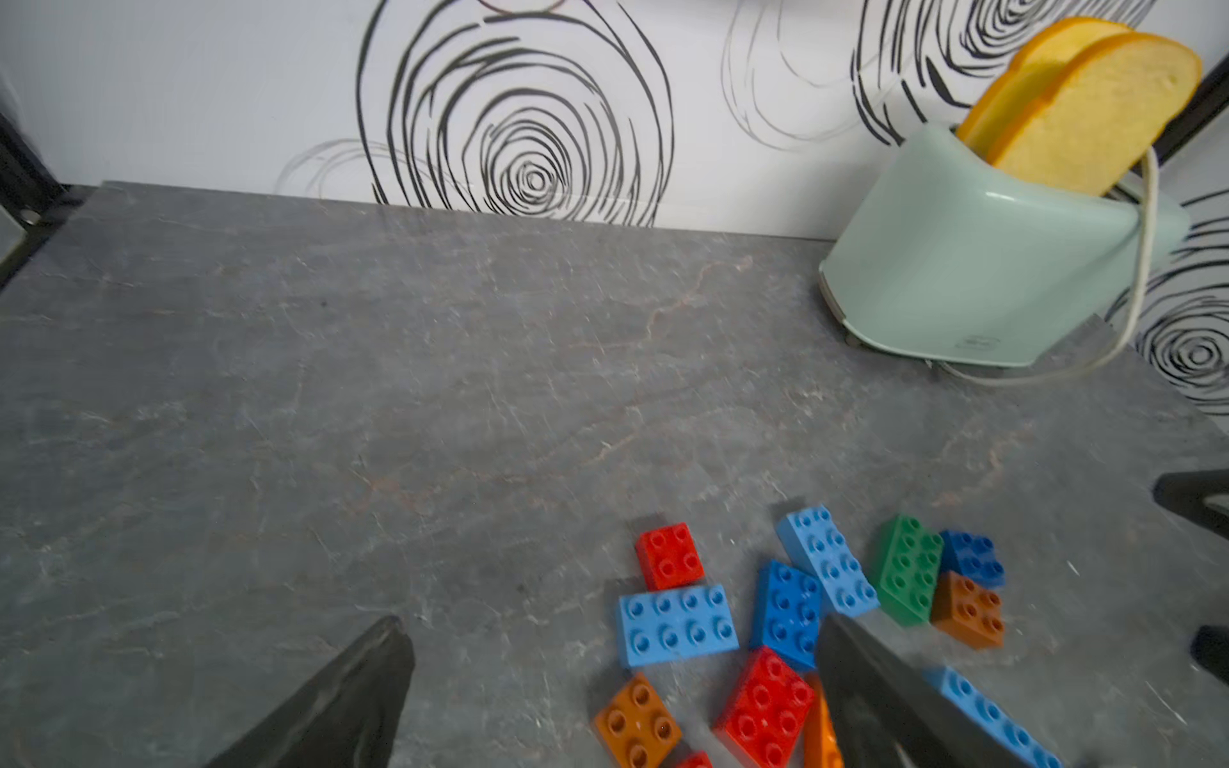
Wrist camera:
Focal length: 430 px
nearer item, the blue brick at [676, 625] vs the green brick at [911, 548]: blue brick
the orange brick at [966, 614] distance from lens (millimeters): 268
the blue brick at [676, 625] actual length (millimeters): 64
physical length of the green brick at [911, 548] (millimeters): 68
